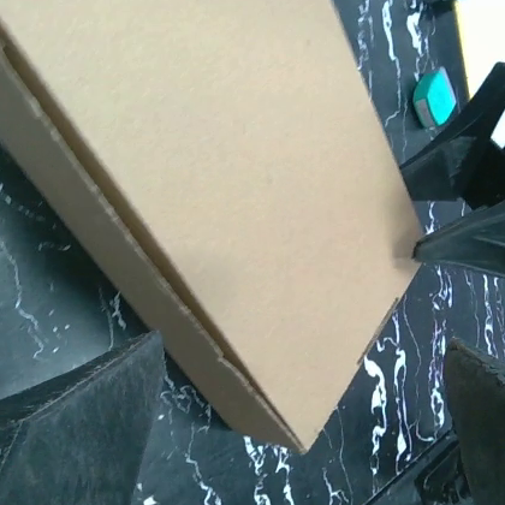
1. What is the remaining forward travel for the fingers to reach the box at (198,134), in centimetres?
9.3
2. Left or right: where is the box at (198,134) relative to the jaws?
left
